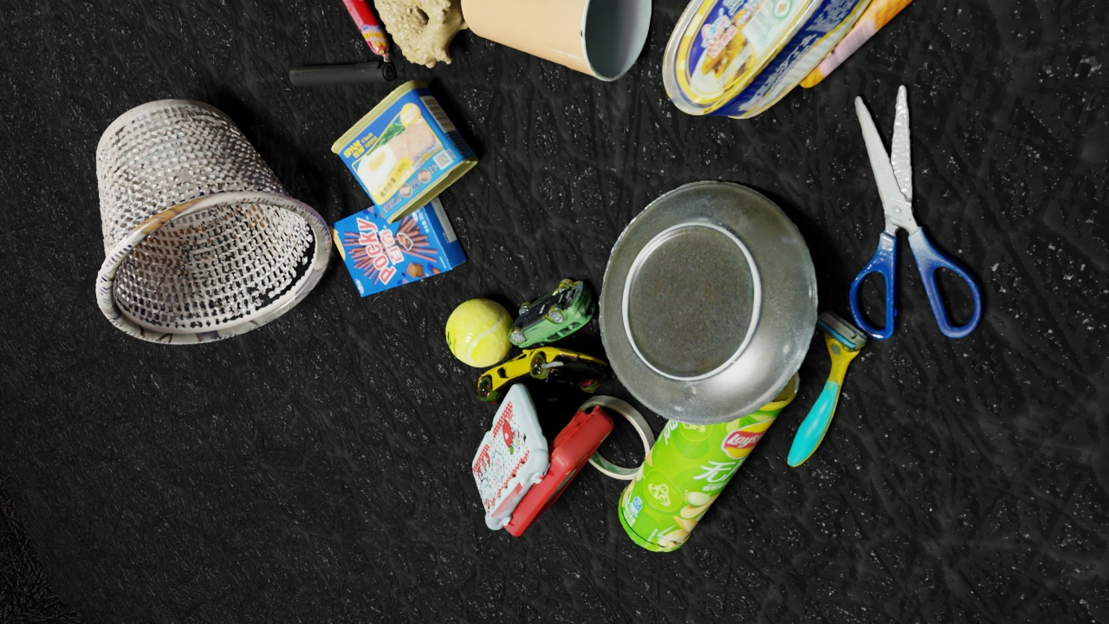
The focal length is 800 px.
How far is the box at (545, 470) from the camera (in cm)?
75.6
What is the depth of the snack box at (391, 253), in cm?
80.6
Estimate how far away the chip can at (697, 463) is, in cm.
65.7
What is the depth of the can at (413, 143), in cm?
70.1
